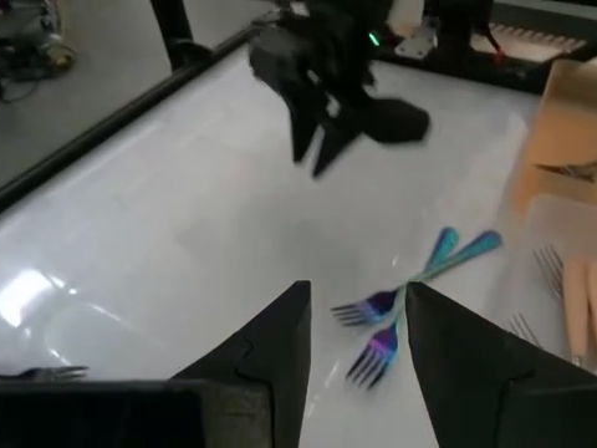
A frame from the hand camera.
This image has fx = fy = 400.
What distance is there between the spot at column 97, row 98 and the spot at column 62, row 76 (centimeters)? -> I get 42.1 centimeters.
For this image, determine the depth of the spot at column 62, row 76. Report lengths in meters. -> Roughly 2.536 meters from the viewpoint.
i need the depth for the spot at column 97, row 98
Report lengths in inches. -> The camera is 91.6 inches from the spot at column 97, row 98.
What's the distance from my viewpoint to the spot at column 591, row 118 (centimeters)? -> Maybe 52.3 centimeters.
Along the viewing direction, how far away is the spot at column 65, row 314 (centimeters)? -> Somewhere near 38.3 centimeters.
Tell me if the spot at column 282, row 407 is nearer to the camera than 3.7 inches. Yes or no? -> yes
